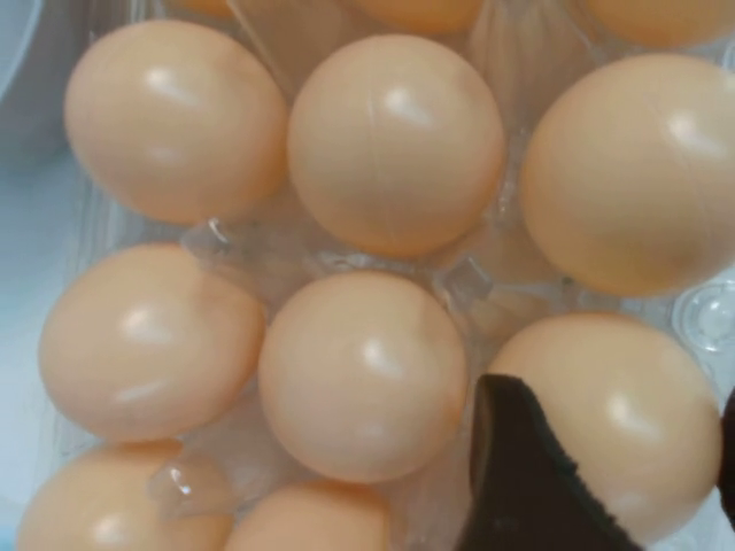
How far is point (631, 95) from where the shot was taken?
0.120 meters

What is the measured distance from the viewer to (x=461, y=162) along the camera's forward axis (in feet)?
0.435

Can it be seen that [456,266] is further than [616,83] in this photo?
Yes

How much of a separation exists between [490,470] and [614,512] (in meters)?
0.047

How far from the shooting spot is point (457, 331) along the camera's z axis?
5.74 inches

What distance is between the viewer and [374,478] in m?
0.136

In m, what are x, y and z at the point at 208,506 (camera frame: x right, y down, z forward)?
(-0.036, 0.050, 0.155)

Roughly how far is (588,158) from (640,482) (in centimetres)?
5.5

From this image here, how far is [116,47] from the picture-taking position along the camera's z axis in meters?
0.140

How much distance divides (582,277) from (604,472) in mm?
36

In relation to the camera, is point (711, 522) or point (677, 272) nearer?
point (677, 272)

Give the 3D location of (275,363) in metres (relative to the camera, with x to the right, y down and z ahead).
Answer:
(-0.019, 0.016, 0.137)

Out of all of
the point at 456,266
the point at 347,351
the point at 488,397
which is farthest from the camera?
the point at 456,266

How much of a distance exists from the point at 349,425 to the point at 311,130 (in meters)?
0.057

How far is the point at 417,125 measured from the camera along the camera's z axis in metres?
0.129

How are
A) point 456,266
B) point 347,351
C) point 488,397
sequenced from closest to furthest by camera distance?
point 488,397 → point 347,351 → point 456,266

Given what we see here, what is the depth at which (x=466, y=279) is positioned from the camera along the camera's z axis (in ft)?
0.505

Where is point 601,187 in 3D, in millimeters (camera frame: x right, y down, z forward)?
(39, -16, 119)

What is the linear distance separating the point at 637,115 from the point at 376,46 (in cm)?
5.0

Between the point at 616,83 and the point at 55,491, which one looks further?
the point at 55,491

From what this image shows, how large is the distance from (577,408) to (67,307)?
10.4 cm

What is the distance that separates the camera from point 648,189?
11.6cm

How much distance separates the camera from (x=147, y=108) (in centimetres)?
13.7
